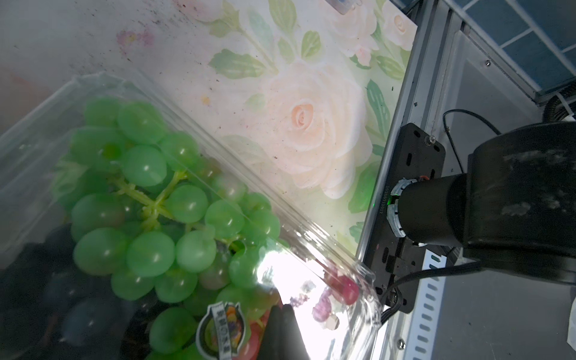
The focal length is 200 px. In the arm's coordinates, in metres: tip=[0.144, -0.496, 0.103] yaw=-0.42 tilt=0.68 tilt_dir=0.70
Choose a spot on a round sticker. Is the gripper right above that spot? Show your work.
Round sticker: at (222, 327)
Where the gripper would land: (248, 267)
Gap right in the image ≈ -0.025 m
Gap up in the image ≈ -0.007 m
Image right, in the arm's axes = (cos(yaw), sin(yaw)) = (cos(-0.42), sin(-0.42)) = (0.913, -0.408)
Image up, in the arm's axes = (-sin(yaw), cos(yaw)) = (0.408, 0.913)
Move = gap right * image right + gap up * image up = -0.025 * (0.913, -0.408) + (-0.007) * (0.408, 0.913) = (-0.026, 0.004) m
Goal = tip + move = (0.144, -0.496) + (-0.026, 0.004) = (0.118, -0.492) m
Distance to move = sqrt((-0.026)^2 + 0.004^2) = 0.026 m
Lined up (within 0.02 m)? 0.026 >= 0.02, so no
